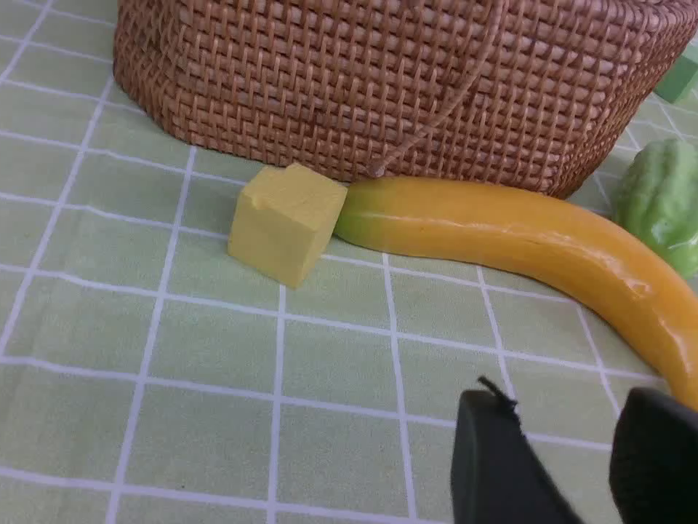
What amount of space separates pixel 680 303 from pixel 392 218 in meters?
0.131

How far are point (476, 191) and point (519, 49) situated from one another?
64 millimetres

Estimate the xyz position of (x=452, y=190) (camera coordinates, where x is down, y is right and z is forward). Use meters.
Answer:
(-0.033, 0.047, 0.306)

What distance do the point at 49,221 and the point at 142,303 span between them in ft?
0.175

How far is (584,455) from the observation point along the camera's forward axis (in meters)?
0.267

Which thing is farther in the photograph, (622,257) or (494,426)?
(622,257)

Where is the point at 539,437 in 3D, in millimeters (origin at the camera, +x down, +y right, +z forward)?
(69, 75, 265)

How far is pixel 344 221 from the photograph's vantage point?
297 millimetres

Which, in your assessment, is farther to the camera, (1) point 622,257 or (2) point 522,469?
(1) point 622,257

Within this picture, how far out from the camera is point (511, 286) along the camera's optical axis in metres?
0.332

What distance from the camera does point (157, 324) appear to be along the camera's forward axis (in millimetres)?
238

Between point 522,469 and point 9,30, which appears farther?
point 9,30

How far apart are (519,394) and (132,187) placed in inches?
7.41

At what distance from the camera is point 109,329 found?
22.9 cm

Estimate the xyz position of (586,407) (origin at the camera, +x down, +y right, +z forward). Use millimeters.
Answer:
(62, 101, 287)

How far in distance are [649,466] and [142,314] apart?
0.181 m

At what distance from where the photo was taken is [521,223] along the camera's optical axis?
301 mm

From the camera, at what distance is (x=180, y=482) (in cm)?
20.0

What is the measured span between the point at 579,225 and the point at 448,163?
0.065m

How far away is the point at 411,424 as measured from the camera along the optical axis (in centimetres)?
24.7

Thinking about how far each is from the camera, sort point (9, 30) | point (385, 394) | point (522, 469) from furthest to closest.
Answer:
1. point (9, 30)
2. point (385, 394)
3. point (522, 469)

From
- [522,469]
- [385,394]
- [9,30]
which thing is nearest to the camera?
[522,469]

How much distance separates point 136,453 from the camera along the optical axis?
7.91 inches
